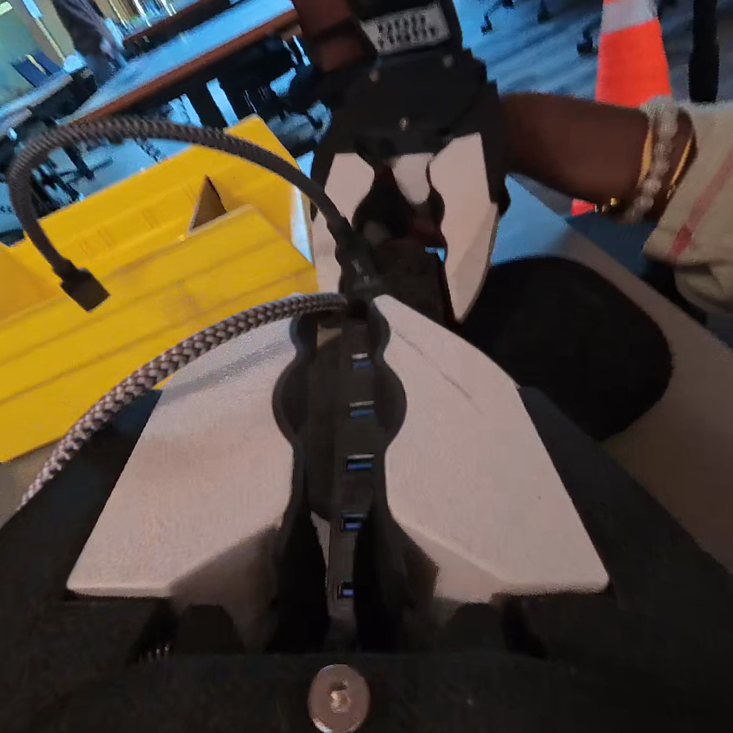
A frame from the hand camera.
Looking at this photo, what's the depth of point (x=420, y=44)? approx. 262 mm
What is the distance between the camera and point (x=661, y=334)? approx. 232 mm
Which one's further back, point (x=582, y=48) or point (x=642, y=585)? point (x=582, y=48)
which is nearer, point (x=571, y=188) or point (x=503, y=184) point (x=503, y=184)
please estimate depth for point (x=332, y=162) approx. 271 mm
Quick check: how far is point (x=571, y=188) from point (x=582, y=48)? approx. 2545 mm
